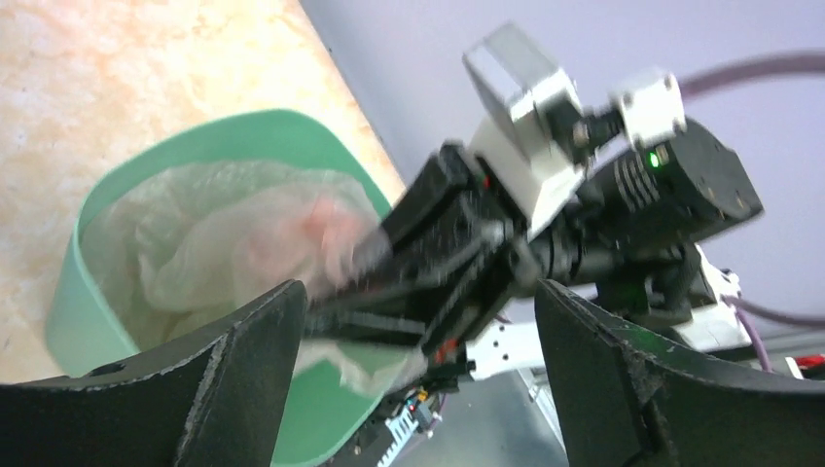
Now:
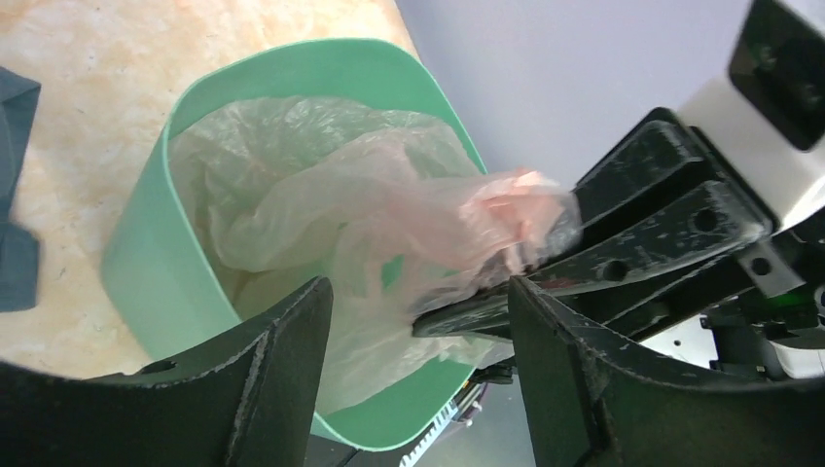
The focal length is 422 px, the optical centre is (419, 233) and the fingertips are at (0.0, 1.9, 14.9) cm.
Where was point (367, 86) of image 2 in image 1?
[286, 148]
